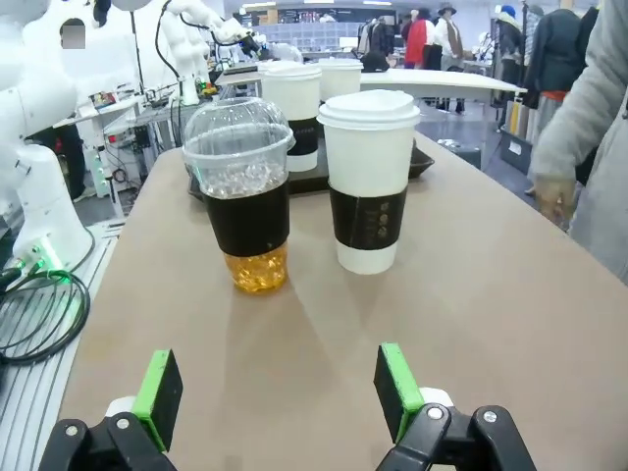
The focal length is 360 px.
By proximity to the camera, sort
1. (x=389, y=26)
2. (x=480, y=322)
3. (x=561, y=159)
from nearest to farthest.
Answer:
(x=480, y=322), (x=561, y=159), (x=389, y=26)

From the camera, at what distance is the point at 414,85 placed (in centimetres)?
169.6

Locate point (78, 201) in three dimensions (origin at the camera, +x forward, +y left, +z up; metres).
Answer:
(2.753, 2.163, 0.388)

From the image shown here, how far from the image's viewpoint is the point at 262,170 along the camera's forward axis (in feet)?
0.869

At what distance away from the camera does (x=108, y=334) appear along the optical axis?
297 mm

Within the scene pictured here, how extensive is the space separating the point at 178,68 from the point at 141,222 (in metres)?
1.959

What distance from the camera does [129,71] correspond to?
1969 mm

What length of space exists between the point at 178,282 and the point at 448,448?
32.9 cm

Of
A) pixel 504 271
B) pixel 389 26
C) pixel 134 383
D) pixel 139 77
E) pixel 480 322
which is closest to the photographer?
pixel 134 383

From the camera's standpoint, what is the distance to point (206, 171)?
258 mm

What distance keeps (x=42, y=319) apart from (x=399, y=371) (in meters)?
0.652

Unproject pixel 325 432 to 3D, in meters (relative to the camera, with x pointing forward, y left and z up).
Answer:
(0.218, -0.007, -0.127)

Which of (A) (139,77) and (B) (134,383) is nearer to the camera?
(B) (134,383)

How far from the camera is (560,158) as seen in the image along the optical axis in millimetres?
479

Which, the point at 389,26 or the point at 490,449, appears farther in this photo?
the point at 389,26

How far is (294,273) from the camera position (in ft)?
1.207

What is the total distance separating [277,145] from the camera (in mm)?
260

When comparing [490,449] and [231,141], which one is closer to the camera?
[490,449]

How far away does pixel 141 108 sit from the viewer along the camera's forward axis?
211.6 cm

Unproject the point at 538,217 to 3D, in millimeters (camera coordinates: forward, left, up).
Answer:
(440, -320, 38)

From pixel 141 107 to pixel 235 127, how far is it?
7.655 feet

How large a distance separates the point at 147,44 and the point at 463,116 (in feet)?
13.663

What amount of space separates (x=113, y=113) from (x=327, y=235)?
7.543 feet
